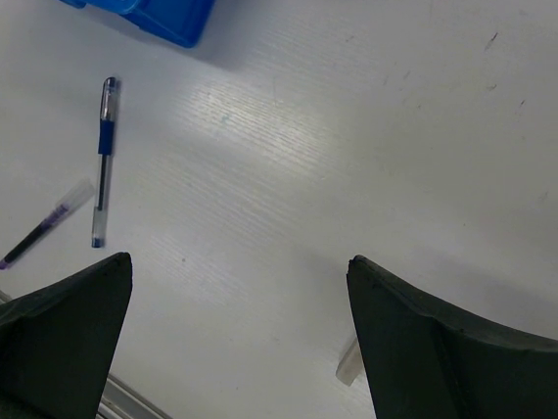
The off-center distance of the eraser stub located at (349,363) from the gripper centerline is 7.5 centimeters to the right.
The gripper's remaining advance to be level with the eraser stub located at (349,363) is 1.3 centimeters.
